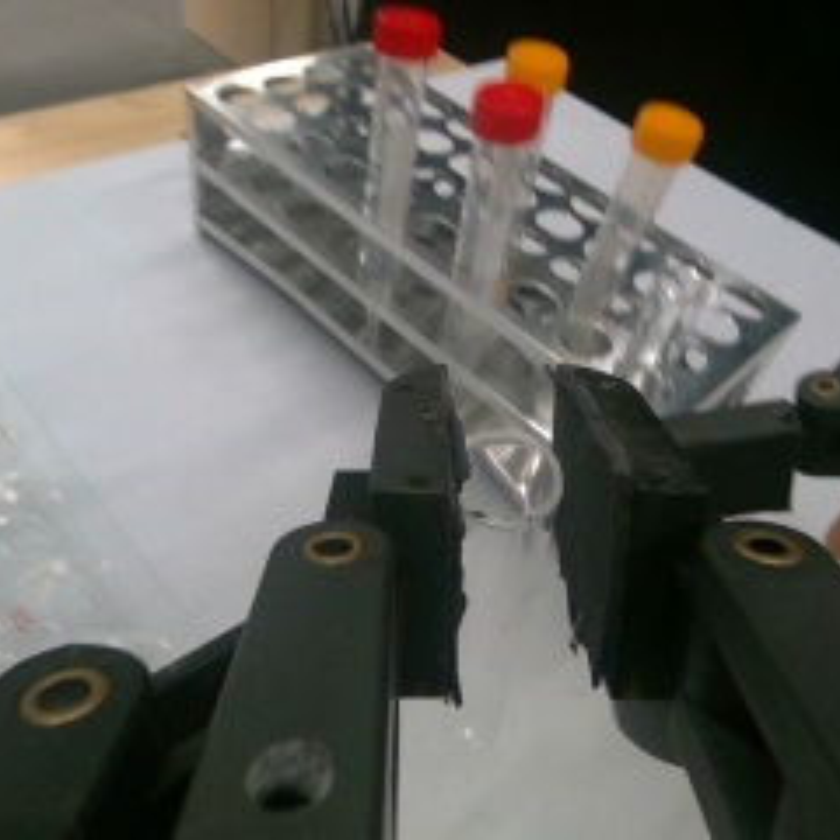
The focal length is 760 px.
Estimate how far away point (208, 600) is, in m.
0.241
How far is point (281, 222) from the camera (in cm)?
31.6
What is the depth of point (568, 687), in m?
0.241
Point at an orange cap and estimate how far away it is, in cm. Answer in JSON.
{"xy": [666, 127], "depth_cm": 23.9}
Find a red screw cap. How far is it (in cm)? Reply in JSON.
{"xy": [509, 99], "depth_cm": 21.3}
